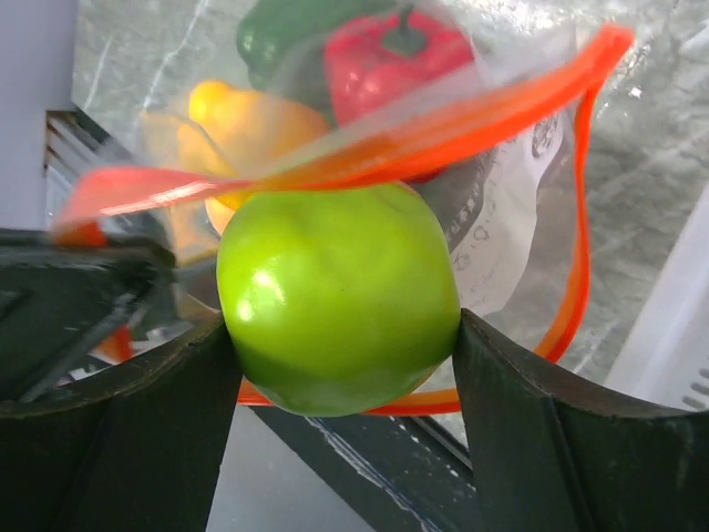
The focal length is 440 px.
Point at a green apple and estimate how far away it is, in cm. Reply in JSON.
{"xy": [338, 294], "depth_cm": 11.2}
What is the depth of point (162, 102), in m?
0.421
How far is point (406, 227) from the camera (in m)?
0.121
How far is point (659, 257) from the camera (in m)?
0.234
